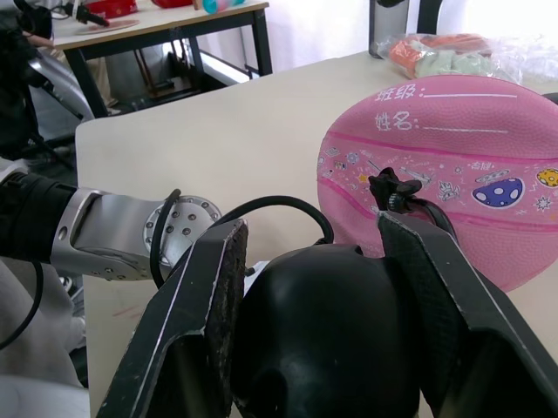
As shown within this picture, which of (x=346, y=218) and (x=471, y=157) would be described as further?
(x=346, y=218)

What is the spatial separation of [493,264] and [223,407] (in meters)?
0.217

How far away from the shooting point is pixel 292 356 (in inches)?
2.53

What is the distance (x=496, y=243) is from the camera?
0.703 ft

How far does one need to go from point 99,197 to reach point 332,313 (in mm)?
240

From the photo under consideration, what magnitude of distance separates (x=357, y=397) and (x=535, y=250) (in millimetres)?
214

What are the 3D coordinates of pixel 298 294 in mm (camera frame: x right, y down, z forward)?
(4, 19, 71)

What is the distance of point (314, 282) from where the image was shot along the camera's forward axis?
7.3 cm

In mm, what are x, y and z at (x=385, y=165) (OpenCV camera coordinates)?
(83, -31, 262)

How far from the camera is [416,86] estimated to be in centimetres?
23.4

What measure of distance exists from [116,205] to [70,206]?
0.030 m

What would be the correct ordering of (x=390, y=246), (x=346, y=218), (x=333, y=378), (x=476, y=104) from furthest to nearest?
(x=346, y=218)
(x=476, y=104)
(x=390, y=246)
(x=333, y=378)

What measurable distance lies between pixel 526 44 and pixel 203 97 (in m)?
0.601

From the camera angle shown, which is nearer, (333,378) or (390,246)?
(333,378)

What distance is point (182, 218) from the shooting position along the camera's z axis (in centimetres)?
24.6

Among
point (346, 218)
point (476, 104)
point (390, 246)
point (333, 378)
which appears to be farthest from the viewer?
point (346, 218)

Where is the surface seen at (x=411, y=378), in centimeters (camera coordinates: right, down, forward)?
(2.6, 3.4, 6.6)

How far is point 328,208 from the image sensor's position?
0.281 metres

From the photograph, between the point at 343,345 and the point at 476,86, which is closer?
the point at 343,345

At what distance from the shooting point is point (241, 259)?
8.6 centimetres

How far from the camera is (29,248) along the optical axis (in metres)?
0.236

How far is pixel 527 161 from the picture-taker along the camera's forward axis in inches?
7.99

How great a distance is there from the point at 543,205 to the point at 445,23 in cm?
88.4
